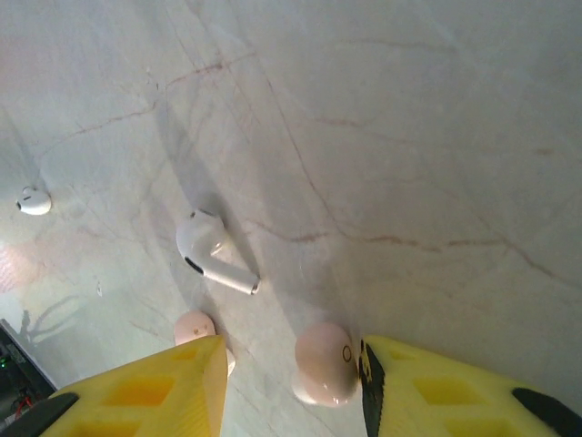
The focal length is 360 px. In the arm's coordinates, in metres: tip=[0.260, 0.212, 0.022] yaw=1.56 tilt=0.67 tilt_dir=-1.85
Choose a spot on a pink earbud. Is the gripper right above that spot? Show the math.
Pink earbud: pixel (326, 364)
Going straight down, the gripper lands at: (298, 349)
Error right in the picture ≈ 0.009 m
Error up in the picture ≈ -0.001 m
Picture right, in the arm's axes = (cos(yaw), sin(yaw)) = (cos(1.56), sin(1.56)) = (0.011, 1.000)
Picture up, in the arm's axes = (-sin(yaw), cos(yaw)) = (-1.000, 0.011)
Move = error right × picture right + error up × picture up = 0.009 × (0.011, 1.000) + (-0.001) × (-1.000, 0.011) = (0.001, 0.009) m
Target = tip + move = (0.260, 0.212) + (0.001, 0.009) = (0.261, 0.221) m
Distance to move = √(0.001² + 0.009²) = 0.009 m
Lined up (within 0.02 m)? 0.009 < 0.02, so yes
